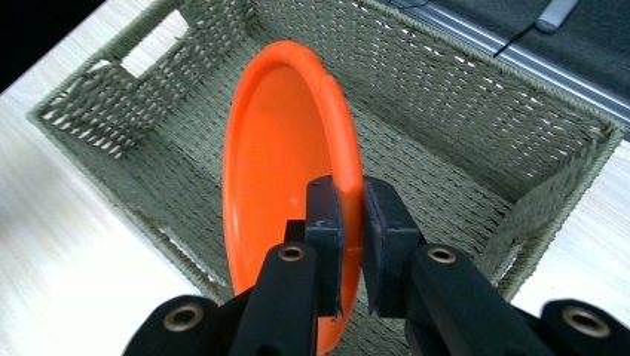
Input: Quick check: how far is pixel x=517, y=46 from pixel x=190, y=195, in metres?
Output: about 1.23 m
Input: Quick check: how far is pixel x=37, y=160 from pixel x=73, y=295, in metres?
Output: about 0.19 m
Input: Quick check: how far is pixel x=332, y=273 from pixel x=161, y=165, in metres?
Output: about 0.35 m
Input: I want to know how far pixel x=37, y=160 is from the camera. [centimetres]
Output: about 41 cm
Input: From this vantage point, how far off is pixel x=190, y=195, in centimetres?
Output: about 36 cm
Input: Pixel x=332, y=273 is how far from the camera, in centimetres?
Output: about 8 cm
